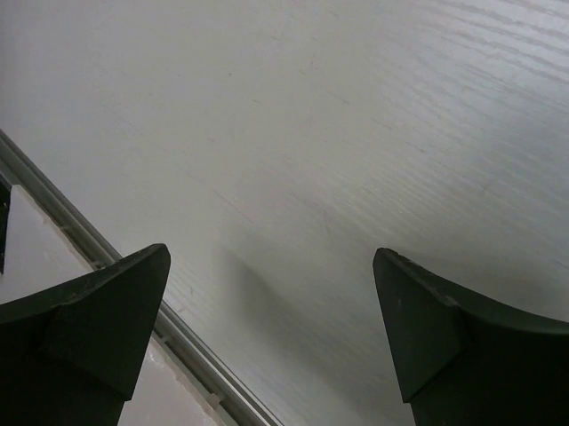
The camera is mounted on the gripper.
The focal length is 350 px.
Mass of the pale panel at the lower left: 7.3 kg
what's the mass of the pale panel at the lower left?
7.3 kg
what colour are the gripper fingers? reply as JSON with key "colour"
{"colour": "black"}
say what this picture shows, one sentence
A wrist camera view of two dark gripper fingers over a pale, empty surface with a strip running along its edge at the lower left.
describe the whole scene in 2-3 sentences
A plain greyish-white surface with a faint grain fills most of the view, with soft shadows on it. A grey strip runs diagonally across the lower left, with another pale panel beyond it. Two dark gripper fingers poke in from the bottom left and bottom right, with nothing held between them.
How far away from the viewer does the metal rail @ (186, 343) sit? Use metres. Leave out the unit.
0.232
